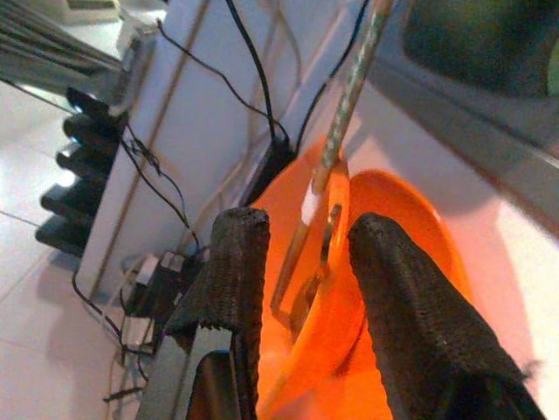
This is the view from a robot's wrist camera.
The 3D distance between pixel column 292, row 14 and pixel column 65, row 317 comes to 67.2 cm.
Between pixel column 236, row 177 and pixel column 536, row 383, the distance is 49.9 cm.
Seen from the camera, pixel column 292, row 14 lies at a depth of 45.6 cm.
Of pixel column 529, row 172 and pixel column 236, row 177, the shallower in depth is pixel column 529, row 172.
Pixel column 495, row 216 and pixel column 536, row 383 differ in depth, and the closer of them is pixel column 536, row 383.
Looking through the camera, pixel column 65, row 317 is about 67.7 cm away.
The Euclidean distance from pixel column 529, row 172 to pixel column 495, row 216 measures 2.2 cm.
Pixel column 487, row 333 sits 6.1 cm from the camera.
